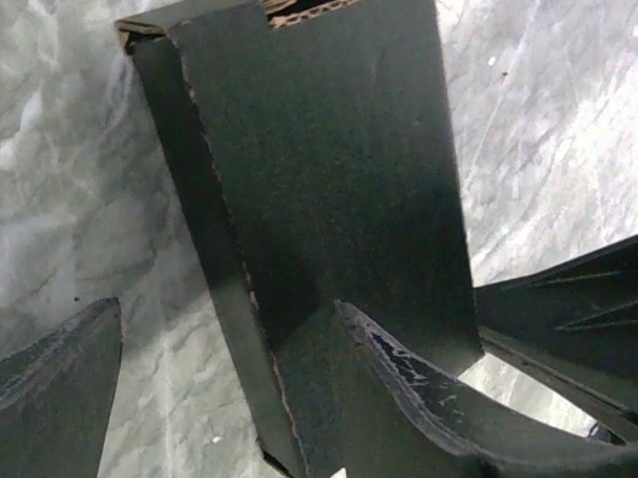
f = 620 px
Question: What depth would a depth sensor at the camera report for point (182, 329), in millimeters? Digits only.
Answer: 165

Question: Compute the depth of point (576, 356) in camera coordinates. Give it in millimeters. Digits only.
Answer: 202

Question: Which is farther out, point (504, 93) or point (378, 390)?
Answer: point (504, 93)

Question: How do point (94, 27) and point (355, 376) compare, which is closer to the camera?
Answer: point (355, 376)

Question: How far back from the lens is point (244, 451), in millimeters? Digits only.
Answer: 190

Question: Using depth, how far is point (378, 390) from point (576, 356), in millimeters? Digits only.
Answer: 129

